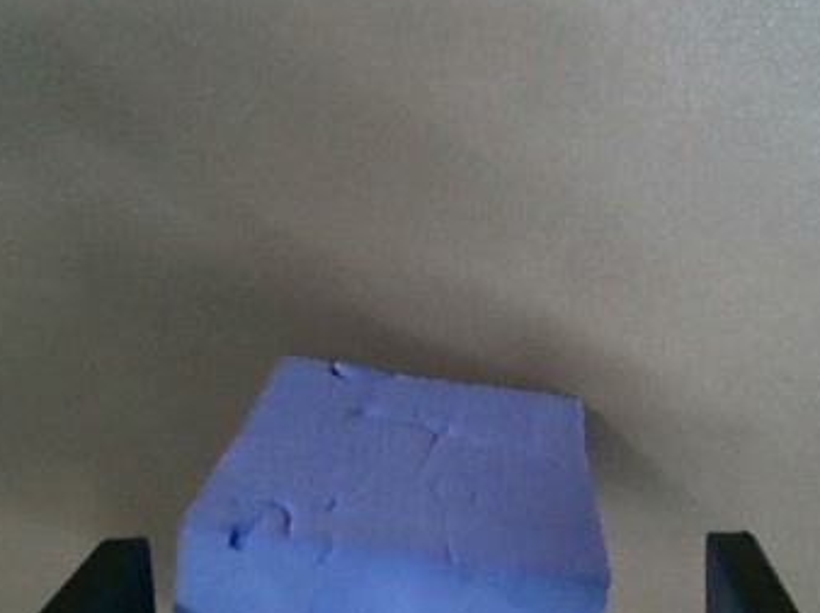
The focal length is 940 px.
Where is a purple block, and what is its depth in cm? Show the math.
Location: (394, 582)
Edge pixels: (180, 566), (604, 593)
Size in pixels = √((604 - 180)² + (593 - 566)²) = 425 px
Real size ≈ 5.9 cm
Depth = focal length × real size / size in pixels = 940 × 5.9 / 425 = 13.0 cm
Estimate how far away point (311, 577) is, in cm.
13.1
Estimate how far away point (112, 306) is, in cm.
18.7
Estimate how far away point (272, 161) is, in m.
0.179
